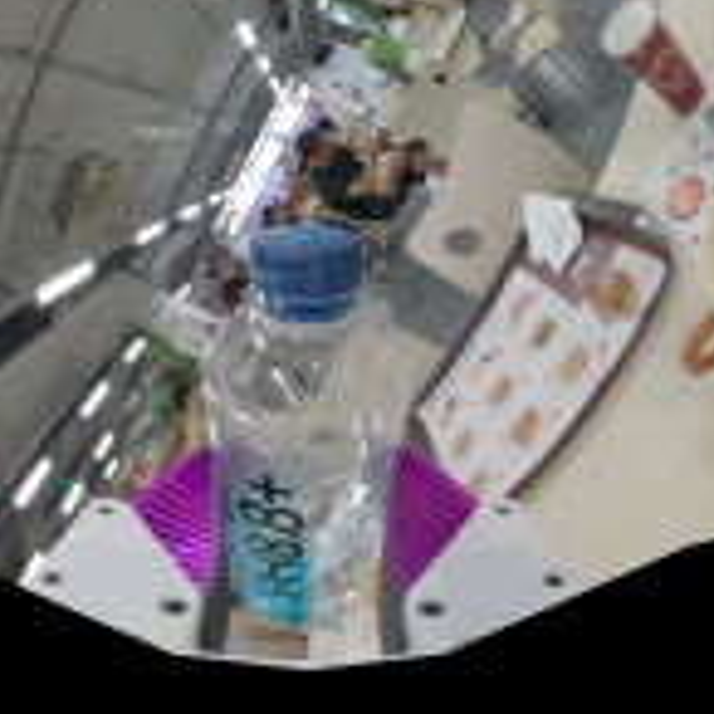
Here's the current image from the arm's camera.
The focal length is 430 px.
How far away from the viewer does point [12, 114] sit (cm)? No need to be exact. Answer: Looks like 219cm.
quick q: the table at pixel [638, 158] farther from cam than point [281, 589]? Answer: yes
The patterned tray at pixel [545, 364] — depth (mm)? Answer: 453mm, roughly.
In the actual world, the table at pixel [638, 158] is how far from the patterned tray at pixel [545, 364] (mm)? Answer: They're about 277mm apart.
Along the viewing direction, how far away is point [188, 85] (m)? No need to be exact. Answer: The camera is 4.74m from point [188, 85].
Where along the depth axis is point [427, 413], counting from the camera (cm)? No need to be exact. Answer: Somewhere near 65cm.
